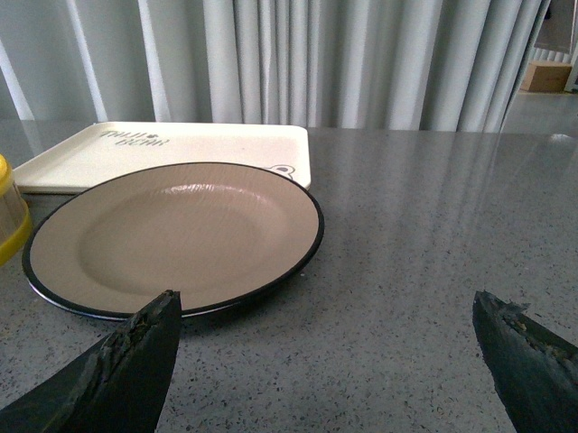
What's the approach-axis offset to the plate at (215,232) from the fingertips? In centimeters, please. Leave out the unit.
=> 19.5
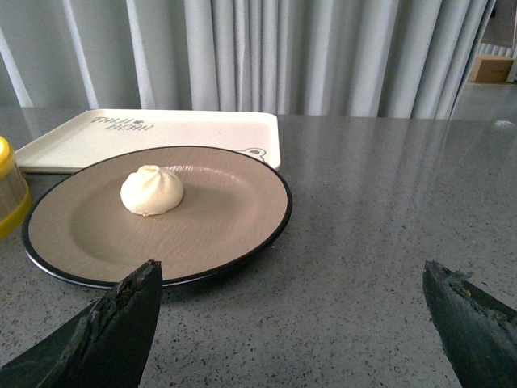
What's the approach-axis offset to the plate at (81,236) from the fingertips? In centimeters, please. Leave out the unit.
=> 13.6
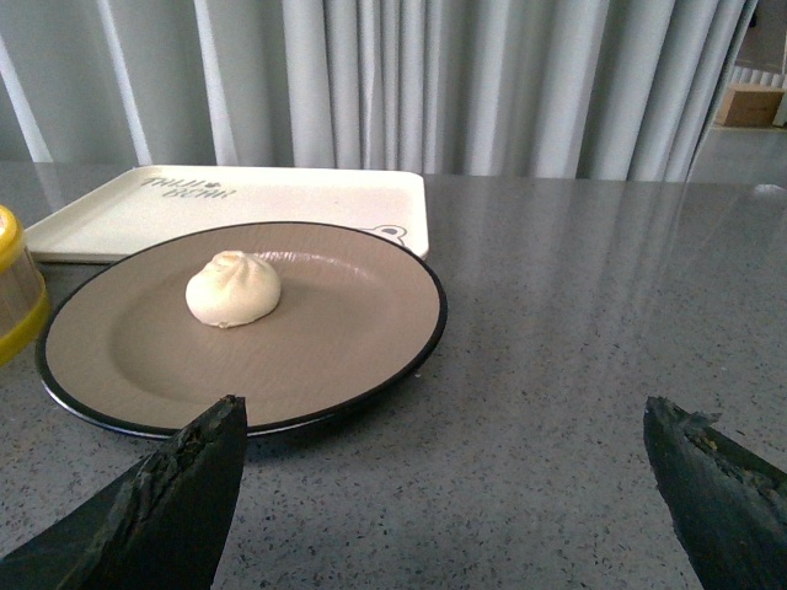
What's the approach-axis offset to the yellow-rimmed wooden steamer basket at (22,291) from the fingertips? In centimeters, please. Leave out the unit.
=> 20.6
